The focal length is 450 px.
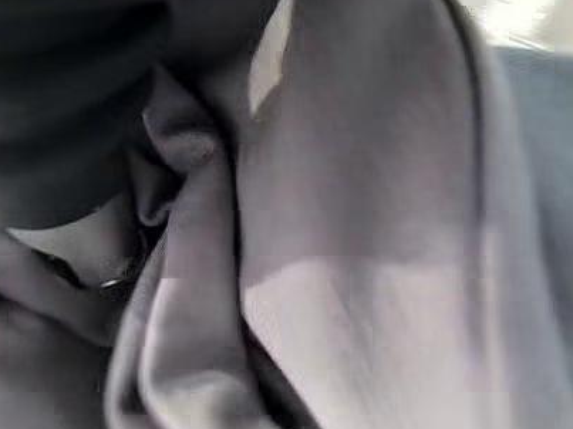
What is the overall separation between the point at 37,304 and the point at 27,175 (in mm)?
31

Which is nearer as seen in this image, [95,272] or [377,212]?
[377,212]

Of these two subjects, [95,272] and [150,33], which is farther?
[95,272]

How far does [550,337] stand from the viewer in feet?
0.22

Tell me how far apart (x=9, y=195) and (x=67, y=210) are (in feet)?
0.04

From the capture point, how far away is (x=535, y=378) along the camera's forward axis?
0.07 metres

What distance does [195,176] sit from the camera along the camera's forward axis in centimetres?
7.1

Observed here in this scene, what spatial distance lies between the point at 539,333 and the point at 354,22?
5.5 cm

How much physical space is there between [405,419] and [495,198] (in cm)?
3.4

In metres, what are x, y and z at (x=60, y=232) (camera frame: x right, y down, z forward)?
(-0.042, 0.003, 0.081)

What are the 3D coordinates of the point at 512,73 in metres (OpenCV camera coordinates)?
(0.028, -0.018, 0.058)

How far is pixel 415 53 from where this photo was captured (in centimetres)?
8.0

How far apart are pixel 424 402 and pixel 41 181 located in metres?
0.07

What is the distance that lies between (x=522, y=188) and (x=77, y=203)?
0.07 m

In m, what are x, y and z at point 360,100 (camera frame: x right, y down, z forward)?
(0.010, -0.016, 0.064)

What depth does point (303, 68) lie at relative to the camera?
6.3cm

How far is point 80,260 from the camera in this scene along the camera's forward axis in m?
0.08

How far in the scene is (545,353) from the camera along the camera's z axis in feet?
0.22

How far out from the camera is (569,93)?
2.25 inches

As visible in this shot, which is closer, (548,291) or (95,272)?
(548,291)

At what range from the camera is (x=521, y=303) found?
64 millimetres
